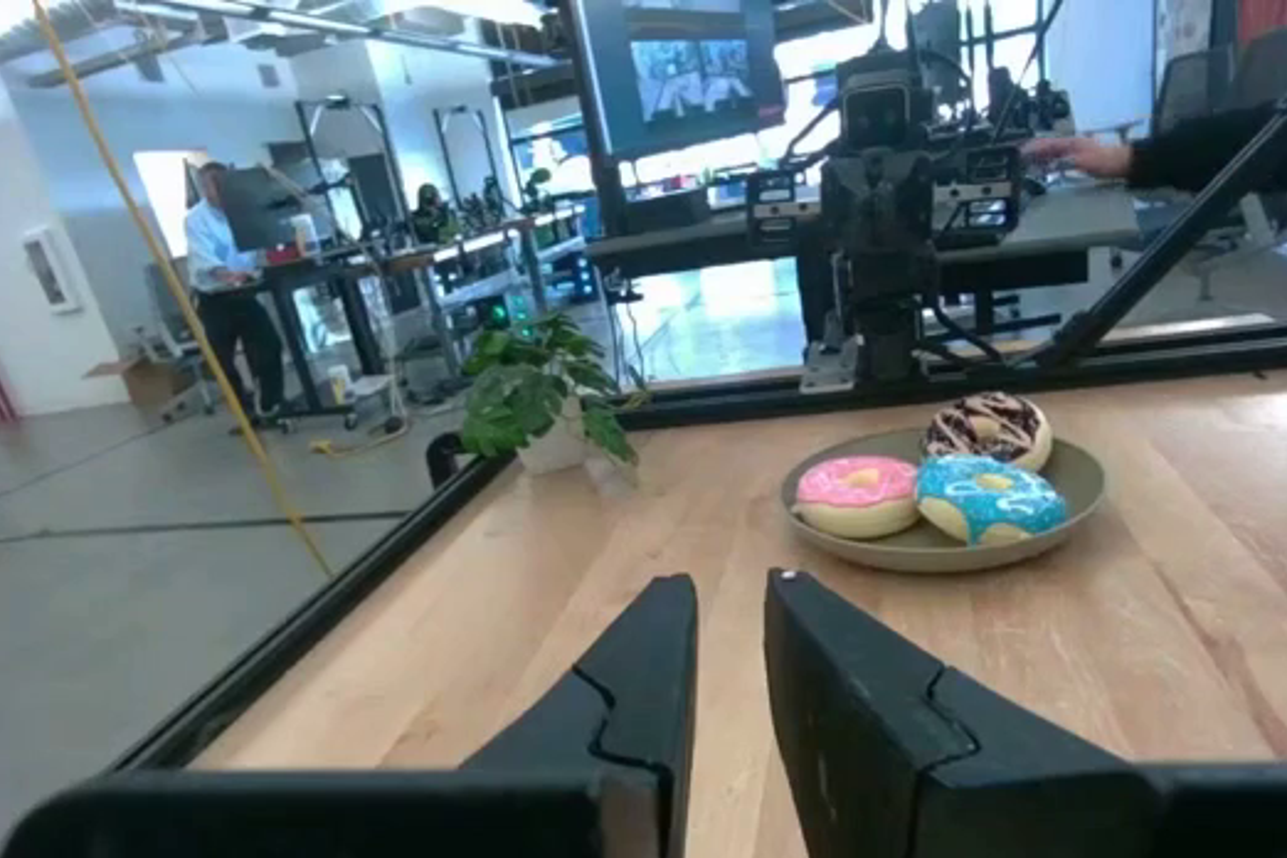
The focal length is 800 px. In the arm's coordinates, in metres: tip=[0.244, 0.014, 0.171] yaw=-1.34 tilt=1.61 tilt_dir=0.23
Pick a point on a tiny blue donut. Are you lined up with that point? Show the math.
Tiny blue donut: at (989, 501)
Where the gripper would land if it went straight down: below the image
Error right in the image ≈ 0.159 m
Error up in the image ≈ 0.320 m
Image right, in the arm's axes = (cos(yaw), sin(yaw)) = (cos(-1.34), sin(-1.34)) = (0.229, -0.973)
Image up, in the arm's axes = (-sin(yaw), cos(yaw)) = (0.973, 0.229)
Move = error right × image right + error up × image up = 0.159 × (0.229, -0.973) + 0.320 × (0.973, 0.229) = (0.348, -0.081) m
Goal = tip + move = (0.244, 0.014) + (0.348, -0.081) = (0.592, -0.067) m
Distance to move = √(0.348² + (-0.081)²) = 0.357 m
Lined up (within 0.02 m)? 0.357 ≥ 0.02, so no
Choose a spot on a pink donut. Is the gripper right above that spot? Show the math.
Pink donut: at (856, 489)
Where the gripper would land if it went straight down: below the image
Error right in the image ≈ 0.096 m
Error up in the image ≈ 0.371 m
Image right, in the arm's axes = (cos(yaw), sin(yaw)) = (cos(-1.34), sin(-1.34)) = (0.229, -0.973)
Image up, in the arm's axes = (-sin(yaw), cos(yaw)) = (0.973, 0.229)
Move = error right × image right + error up × image up = 0.096 × (0.229, -0.973) + 0.371 × (0.973, 0.229) = (0.383, -0.008) m
Goal = tip + move = (0.244, 0.014) + (0.383, -0.008) = (0.627, 0.006) m
Distance to move = √(0.383² + (-0.008)²) = 0.383 m
Lined up (within 0.02 m)? 0.383 ≥ 0.02, so no
